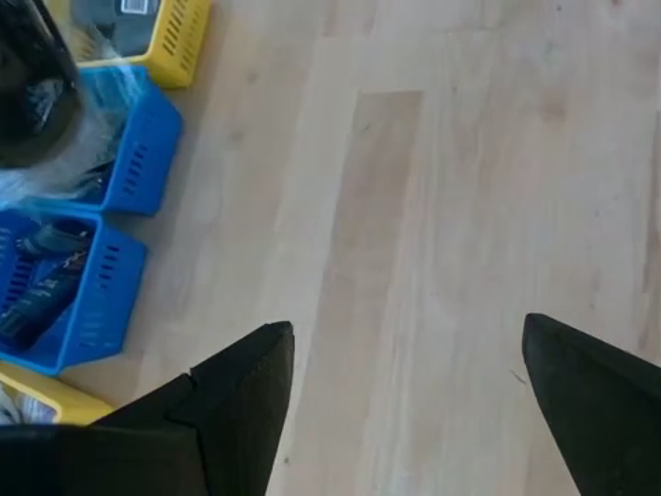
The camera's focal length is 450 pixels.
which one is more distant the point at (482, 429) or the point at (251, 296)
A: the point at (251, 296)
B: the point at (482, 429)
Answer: A
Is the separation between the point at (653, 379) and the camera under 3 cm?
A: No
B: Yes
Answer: A
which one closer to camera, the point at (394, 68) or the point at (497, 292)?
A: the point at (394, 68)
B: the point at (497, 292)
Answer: B
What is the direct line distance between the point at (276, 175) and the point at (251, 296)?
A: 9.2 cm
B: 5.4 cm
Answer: A
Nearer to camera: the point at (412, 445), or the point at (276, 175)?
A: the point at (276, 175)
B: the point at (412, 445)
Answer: B
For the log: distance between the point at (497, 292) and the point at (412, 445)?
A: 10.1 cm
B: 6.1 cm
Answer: A
